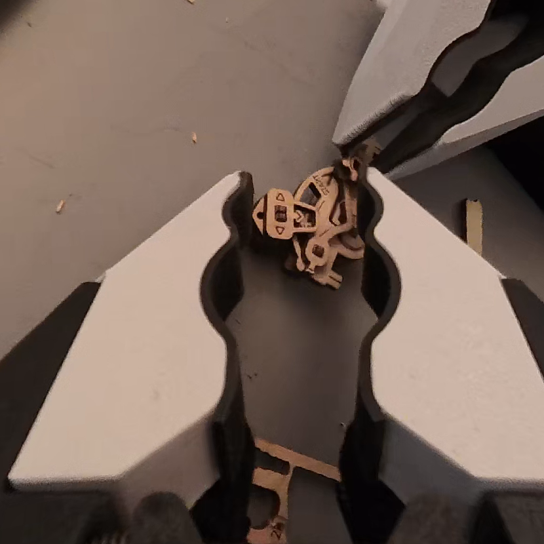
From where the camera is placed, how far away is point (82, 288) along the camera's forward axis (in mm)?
97

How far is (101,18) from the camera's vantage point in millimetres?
146

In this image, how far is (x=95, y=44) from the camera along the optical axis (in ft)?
0.473

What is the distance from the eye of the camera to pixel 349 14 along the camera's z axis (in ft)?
0.623

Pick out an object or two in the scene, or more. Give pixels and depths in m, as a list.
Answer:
- grey table (88, 137): 0.139 m
- small wooden sub-assembly (309, 229): 0.147 m

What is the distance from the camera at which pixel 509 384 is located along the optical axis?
7.4 cm

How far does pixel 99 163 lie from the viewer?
140 mm
